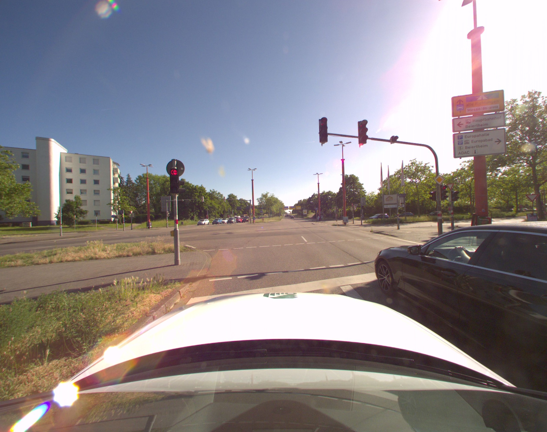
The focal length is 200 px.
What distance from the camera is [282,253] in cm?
861

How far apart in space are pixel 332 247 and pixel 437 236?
731cm

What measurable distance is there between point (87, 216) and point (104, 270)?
65.7 meters

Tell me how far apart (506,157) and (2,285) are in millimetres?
43233

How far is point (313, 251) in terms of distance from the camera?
8949 millimetres

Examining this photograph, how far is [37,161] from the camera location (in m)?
47.2

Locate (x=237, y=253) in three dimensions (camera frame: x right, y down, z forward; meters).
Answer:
(-1.74, 1.65, 8.95)

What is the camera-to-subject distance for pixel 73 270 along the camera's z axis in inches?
263

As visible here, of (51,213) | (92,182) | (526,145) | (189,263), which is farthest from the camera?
(92,182)

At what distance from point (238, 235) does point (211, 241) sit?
3839 millimetres

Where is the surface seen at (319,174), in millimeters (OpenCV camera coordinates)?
(11355, -10828, 55606)

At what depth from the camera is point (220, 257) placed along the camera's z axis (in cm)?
788

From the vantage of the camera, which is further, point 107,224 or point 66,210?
point 107,224

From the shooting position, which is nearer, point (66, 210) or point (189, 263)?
point (189, 263)

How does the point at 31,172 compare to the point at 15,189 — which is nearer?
the point at 15,189

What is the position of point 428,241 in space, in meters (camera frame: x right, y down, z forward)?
(2.19, 0.38, 2.97)

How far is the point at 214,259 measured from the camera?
773 centimetres

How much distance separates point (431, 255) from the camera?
9.28 feet

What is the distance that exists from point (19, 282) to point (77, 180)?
67031 mm

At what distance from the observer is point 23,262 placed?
7.82 m

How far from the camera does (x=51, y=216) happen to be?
4804 centimetres

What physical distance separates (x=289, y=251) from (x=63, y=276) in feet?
24.2

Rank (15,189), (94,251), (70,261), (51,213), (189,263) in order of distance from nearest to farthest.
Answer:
(189,263), (70,261), (94,251), (15,189), (51,213)
